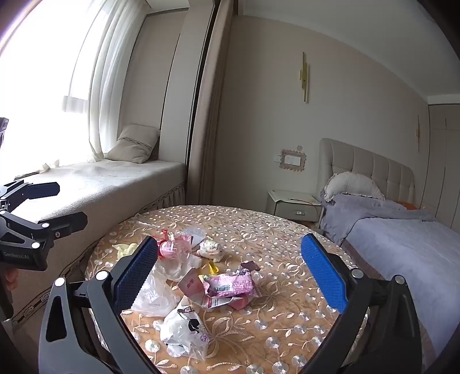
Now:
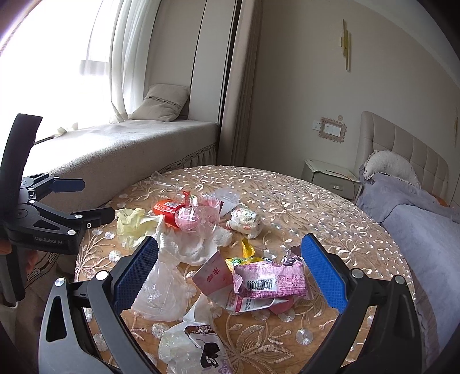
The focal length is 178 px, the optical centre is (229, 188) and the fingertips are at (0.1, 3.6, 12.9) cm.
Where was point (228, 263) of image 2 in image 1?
[200, 277]
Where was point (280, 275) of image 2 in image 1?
[234, 281]
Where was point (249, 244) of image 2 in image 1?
[214, 266]
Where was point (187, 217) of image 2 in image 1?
[169, 249]
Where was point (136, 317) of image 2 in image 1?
[140, 317]
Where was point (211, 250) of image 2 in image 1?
[187, 271]
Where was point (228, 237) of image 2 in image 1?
[199, 261]
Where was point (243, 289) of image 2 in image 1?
[211, 291]
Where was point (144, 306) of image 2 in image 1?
[147, 306]
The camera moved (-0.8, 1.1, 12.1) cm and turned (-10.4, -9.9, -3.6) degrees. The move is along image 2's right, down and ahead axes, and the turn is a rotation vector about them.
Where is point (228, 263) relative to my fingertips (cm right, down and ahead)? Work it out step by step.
Match in image 1: (200, 277)
Lens distortion: too large to triangulate
Depth ≈ 23.3 cm
Right of the camera ≈ -0.1 cm
Down from the camera ≈ 10.5 cm
From the fingertips = (right, down, depth) − fingertips = (-0.1, 10.5, 23.3) − (0.1, 3.6, 12.9) = (-0.2, 6.9, 10.4) cm
Between the fingers? no
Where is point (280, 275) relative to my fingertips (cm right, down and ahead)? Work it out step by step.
Match in image 1: (234, 281)
Lens distortion: too large to triangulate
Depth ≈ 18.6 cm
Right of the camera ≈ 6.0 cm
Down from the camera ≈ 10.2 cm
From the fingertips = (right, down, depth) − fingertips = (6.0, 10.2, 18.6) − (0.1, 3.6, 12.9) = (5.9, 6.6, 5.7) cm
Between the fingers? no
